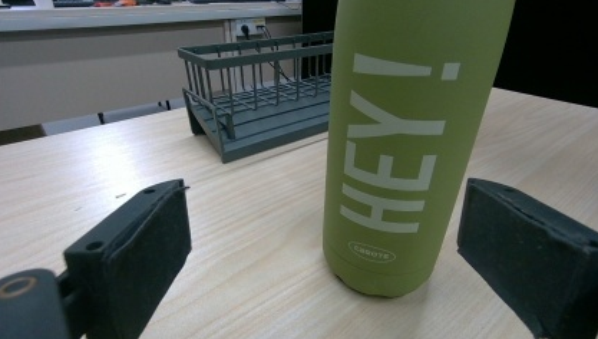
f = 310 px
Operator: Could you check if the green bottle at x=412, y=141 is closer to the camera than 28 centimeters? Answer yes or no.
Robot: yes
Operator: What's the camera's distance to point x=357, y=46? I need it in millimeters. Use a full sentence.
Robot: Along the camera's viewing axis, point x=357, y=46 is 118 millimeters out.
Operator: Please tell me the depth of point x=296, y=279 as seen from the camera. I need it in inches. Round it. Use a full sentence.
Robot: Looking through the camera, point x=296, y=279 is about 8 inches away.
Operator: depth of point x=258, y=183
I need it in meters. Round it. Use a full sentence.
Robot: Point x=258, y=183 sits 0.29 meters from the camera.
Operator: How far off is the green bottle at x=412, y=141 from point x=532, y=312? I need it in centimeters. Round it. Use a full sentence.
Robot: A straight line from point x=532, y=312 to the green bottle at x=412, y=141 would be 7 centimeters long.
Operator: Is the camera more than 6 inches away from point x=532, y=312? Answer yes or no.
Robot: no
